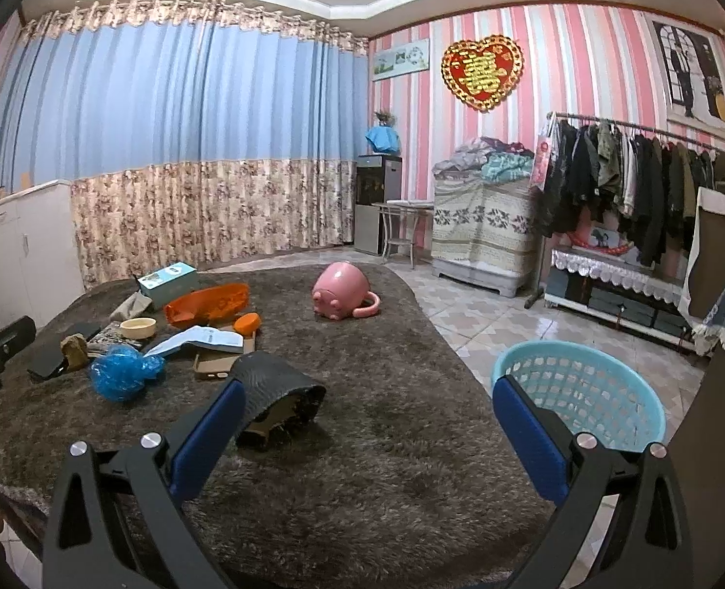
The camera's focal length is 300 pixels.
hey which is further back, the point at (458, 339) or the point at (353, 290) point at (458, 339)
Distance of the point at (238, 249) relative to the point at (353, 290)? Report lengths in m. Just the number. 2.49
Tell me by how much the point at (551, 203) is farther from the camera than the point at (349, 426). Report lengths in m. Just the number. 1.27
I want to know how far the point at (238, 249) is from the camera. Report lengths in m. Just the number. 2.63
